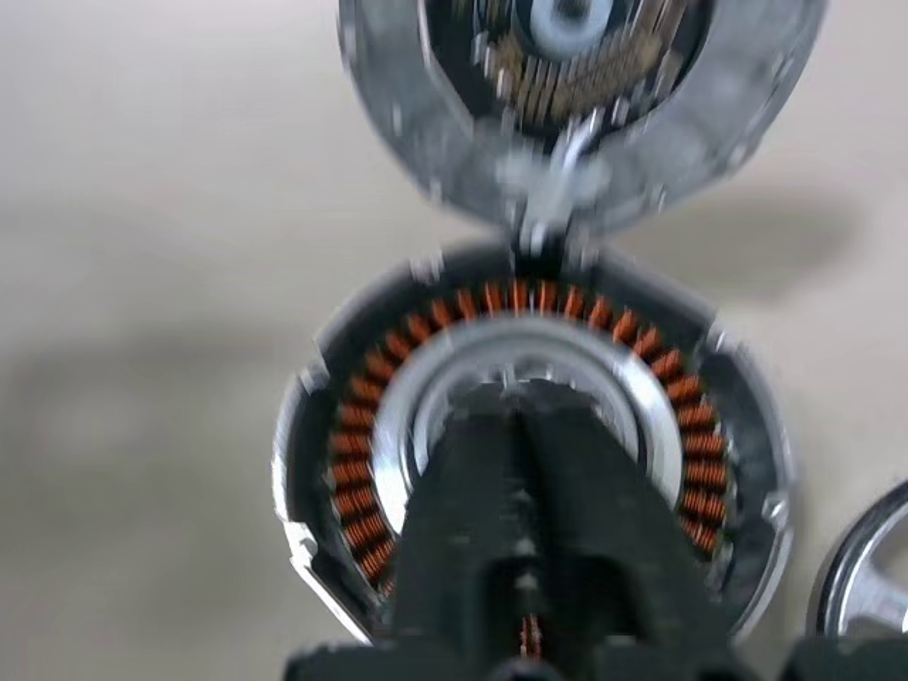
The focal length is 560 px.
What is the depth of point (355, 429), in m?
0.11
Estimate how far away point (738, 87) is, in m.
0.10
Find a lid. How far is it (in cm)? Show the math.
Pixel: (536, 114)
Endpoints: (372, 119), (772, 119)
Span in pixels = 772 − 372 = 400 px
True span ≈ 7.8 cm
Distance = focal length × true span ÷ span in pixels = 560 × 7.8 ÷ 400 = 10.9 cm
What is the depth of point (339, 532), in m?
0.10
